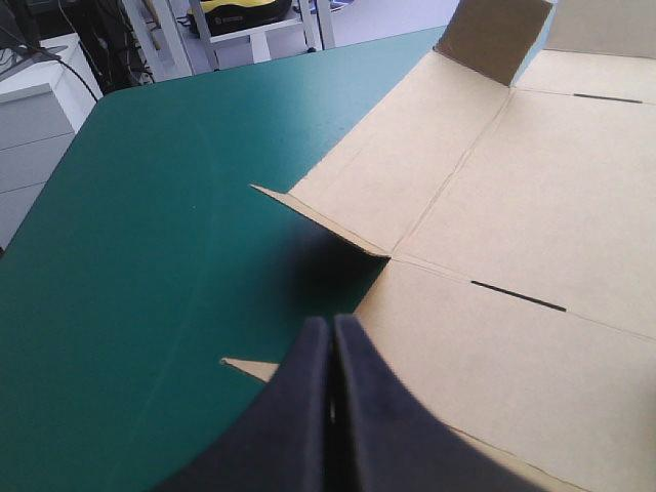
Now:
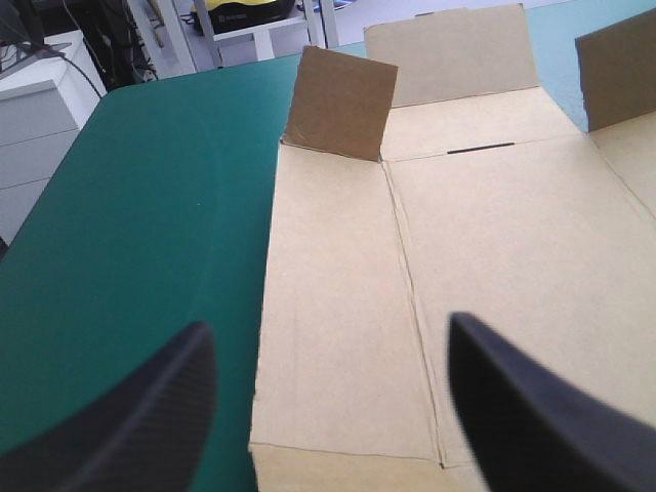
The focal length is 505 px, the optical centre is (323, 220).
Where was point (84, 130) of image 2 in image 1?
[80, 134]
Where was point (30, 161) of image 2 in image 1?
[26, 165]
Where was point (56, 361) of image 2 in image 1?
[53, 367]
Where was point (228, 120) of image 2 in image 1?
[225, 122]
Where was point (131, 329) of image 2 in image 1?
[129, 334]
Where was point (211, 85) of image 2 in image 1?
[208, 87]
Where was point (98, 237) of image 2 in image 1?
[95, 241]
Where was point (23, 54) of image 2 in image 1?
[18, 58]
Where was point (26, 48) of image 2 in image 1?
[22, 52]
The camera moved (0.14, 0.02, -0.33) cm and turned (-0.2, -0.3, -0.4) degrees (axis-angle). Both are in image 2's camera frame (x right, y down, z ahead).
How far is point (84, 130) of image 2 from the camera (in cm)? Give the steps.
Match in image 1: (80, 134)
Lens distortion: small
Without the rotation = (80, 134) rotated by (0.2, 0.3, 0.4) degrees = (84, 131)
Disparity in y = 131 - 130 = 1 px, too small to triangulate
Depth ≈ 64.1 cm
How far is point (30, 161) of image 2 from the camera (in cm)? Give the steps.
Match in image 1: (26, 165)
Lens distortion: small
Without the rotation = (26, 165) rotated by (0.2, 0.3, 0.4) degrees = (30, 161)
Disparity in x = 30 - 30 = 0 px, too small to triangulate
Depth ≈ 143.8 cm
